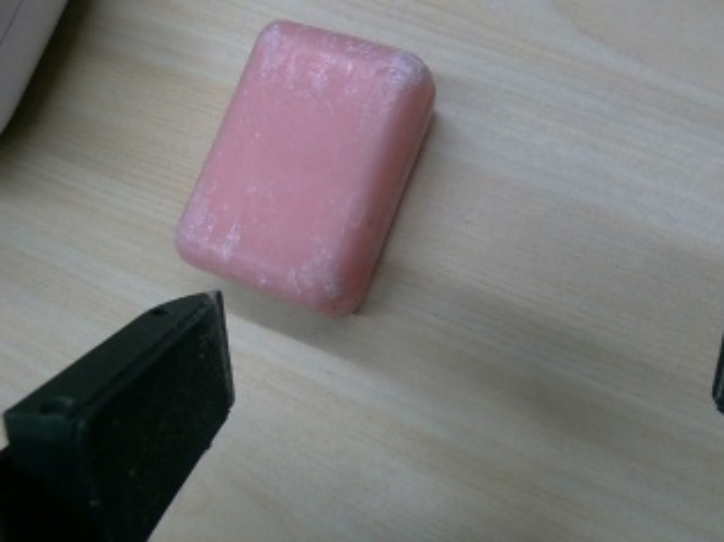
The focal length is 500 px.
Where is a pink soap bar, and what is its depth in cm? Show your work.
Location: (287, 215)
Opposite edges: (260, 290), (354, 39)
Apparent size = √((354 − 260)² + (290 − 39)²) = 268 px
Physical size ≈ 7.3 cm
Depth = focal length × physical size / apparent size = 500 × 7.3 / 268 = 13.6 cm
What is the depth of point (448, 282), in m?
0.154
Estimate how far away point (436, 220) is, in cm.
15.7
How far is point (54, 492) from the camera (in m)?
0.056
